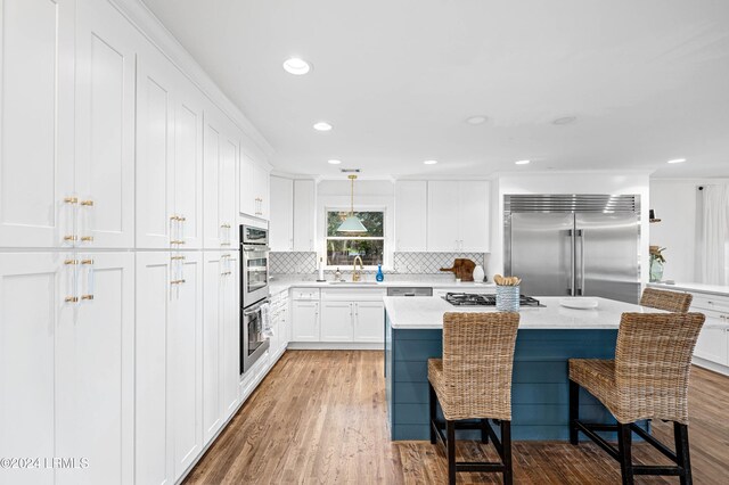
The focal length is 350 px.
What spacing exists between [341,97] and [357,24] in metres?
0.81

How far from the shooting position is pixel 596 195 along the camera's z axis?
469 centimetres

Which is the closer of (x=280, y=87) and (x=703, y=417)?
(x=280, y=87)

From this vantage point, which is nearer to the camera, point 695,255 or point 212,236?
point 212,236

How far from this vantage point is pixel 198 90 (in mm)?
2162

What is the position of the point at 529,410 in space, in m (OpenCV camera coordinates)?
(1.19, 1.22, 2.50)

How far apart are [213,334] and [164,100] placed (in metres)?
1.49

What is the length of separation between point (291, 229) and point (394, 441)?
10.9ft

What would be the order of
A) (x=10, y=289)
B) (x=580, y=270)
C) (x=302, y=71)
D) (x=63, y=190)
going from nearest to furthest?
(x=10, y=289) → (x=63, y=190) → (x=302, y=71) → (x=580, y=270)

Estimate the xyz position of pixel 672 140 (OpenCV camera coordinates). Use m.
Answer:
(3.00, -0.99, 3.37)

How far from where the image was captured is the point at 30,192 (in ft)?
3.43

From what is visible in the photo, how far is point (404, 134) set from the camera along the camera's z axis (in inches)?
128

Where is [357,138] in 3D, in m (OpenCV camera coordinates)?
(-0.07, -1.02, 3.37)

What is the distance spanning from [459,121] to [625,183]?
330 centimetres

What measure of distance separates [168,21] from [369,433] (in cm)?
285

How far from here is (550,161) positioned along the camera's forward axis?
13.7 feet

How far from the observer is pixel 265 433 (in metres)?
2.61

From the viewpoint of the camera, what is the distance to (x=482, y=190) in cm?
511

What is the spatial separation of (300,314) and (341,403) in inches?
71.5

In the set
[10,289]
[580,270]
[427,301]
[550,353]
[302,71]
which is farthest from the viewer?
[580,270]

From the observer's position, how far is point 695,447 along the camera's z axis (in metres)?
2.44

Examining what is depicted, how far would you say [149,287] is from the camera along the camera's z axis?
1.68 metres
